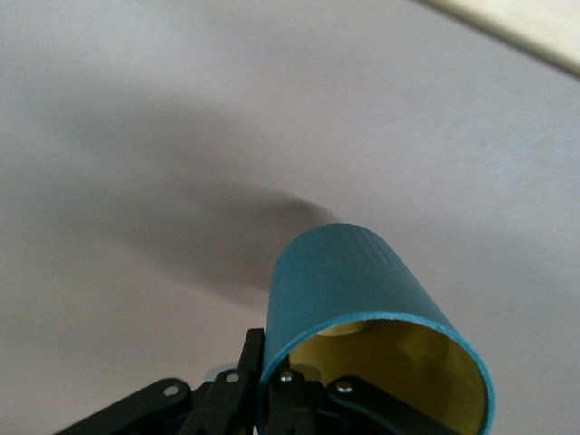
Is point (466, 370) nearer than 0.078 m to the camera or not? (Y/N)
N
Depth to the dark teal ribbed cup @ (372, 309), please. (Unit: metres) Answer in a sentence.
I'd say 0.109 m.
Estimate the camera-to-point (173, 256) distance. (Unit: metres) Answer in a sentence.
I'd estimate 0.276 m.
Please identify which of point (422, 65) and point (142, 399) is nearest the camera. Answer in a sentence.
Point (142, 399) sits closer.
